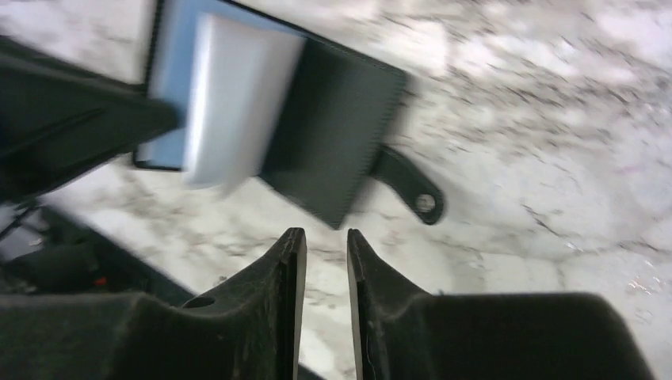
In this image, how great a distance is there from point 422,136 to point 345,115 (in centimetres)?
4.8

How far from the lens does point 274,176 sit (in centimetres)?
23.9

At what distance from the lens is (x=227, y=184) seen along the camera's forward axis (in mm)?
212

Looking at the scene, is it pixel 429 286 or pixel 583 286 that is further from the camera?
pixel 429 286

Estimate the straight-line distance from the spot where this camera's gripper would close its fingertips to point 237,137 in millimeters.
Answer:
82

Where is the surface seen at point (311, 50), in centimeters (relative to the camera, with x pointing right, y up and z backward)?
(-1.6, 8.5, -20.6)

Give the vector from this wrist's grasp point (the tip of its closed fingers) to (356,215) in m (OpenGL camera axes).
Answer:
(0.018, 0.003, -0.086)

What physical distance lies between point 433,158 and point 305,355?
0.20 m

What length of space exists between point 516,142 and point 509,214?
0.04 m

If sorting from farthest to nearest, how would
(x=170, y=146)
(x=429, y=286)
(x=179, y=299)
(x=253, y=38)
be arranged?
(x=179, y=299), (x=429, y=286), (x=170, y=146), (x=253, y=38)

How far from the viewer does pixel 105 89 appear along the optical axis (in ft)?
0.53

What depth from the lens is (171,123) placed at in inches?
7.23

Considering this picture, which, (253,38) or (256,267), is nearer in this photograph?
(256,267)

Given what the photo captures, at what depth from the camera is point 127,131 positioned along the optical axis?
17.4 cm

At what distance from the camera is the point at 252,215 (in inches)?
10.91

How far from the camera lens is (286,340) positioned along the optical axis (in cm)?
9.9

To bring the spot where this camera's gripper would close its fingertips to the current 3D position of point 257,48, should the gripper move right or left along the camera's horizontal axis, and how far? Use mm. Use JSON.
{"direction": "left", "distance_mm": 35}

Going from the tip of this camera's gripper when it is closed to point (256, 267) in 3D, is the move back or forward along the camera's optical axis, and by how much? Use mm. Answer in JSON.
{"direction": "back", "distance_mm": 50}

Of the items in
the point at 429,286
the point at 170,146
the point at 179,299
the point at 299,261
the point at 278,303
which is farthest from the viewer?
the point at 179,299

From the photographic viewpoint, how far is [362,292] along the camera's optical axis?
8.2 centimetres

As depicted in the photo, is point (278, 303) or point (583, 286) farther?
point (583, 286)

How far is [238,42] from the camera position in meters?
0.17

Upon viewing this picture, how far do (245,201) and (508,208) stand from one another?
0.623 ft

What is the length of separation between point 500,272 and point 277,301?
16.1 cm

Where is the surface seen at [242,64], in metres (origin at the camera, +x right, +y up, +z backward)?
(-0.048, 0.064, -0.171)

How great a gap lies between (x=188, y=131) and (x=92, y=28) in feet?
0.72

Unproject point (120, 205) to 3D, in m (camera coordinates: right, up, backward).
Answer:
(-0.226, -0.014, -0.355)
